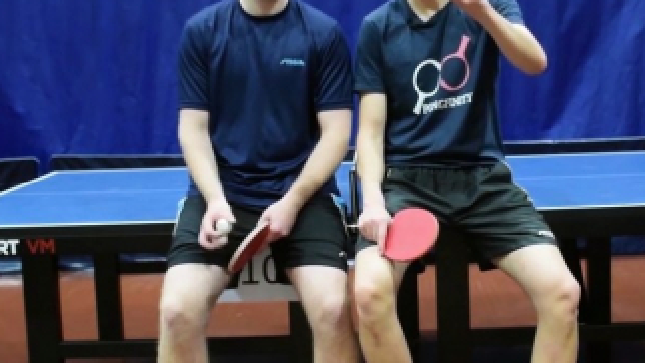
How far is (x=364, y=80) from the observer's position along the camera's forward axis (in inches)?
105

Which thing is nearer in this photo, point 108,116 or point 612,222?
point 612,222

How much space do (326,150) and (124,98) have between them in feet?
9.82

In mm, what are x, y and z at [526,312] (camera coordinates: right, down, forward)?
(999, 639, 4263)

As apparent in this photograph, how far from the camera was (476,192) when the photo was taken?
260 cm

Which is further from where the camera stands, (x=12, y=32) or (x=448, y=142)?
(x=12, y=32)

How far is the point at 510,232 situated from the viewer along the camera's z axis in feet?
8.28

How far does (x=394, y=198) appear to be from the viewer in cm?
264

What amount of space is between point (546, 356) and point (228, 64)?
127cm

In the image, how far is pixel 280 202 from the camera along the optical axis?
8.40 feet

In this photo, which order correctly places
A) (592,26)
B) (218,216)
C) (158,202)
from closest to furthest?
(218,216), (158,202), (592,26)

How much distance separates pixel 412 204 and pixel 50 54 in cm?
338

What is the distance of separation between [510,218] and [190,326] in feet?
3.17

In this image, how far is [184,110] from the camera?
8.90ft

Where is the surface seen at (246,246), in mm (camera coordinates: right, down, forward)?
(-202, 173, 2389)

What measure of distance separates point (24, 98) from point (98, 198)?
232cm

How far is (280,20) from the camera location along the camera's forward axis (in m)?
2.71

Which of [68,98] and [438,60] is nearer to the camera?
[438,60]

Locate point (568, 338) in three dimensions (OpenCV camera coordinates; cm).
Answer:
(68, 43, 241)

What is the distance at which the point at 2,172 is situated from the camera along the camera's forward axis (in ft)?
17.2

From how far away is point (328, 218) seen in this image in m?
2.66

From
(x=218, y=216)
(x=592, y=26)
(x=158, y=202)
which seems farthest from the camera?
(x=592, y=26)

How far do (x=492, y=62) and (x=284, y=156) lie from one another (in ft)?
2.30
